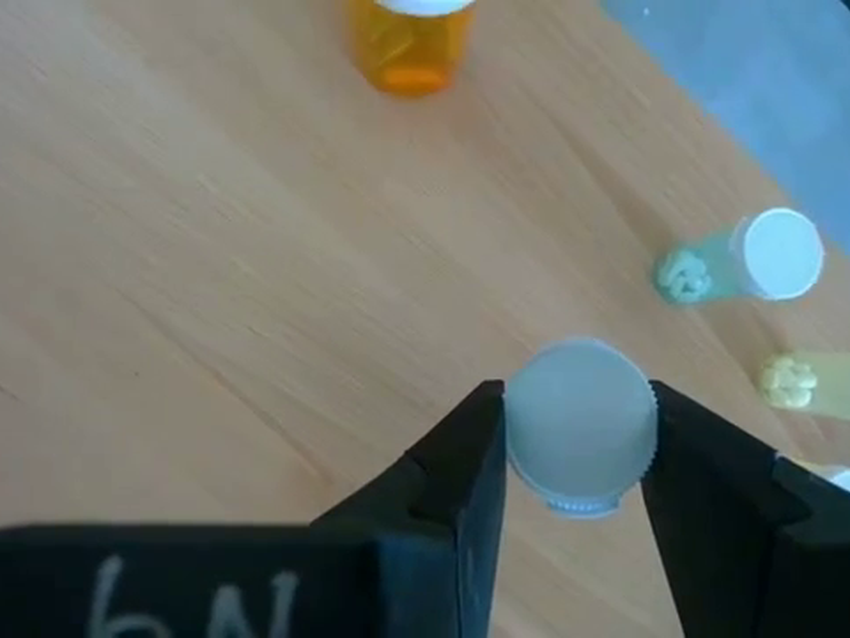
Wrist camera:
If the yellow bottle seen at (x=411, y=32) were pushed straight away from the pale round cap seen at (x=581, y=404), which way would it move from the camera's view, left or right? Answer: left
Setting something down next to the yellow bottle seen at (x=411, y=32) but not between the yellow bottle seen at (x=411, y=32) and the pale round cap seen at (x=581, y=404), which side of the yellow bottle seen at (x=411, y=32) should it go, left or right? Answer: left
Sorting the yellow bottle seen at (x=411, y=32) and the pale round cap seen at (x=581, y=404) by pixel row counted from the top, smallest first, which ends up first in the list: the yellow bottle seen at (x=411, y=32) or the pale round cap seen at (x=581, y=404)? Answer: the yellow bottle
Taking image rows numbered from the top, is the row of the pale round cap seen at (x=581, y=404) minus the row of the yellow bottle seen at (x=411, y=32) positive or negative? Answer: positive
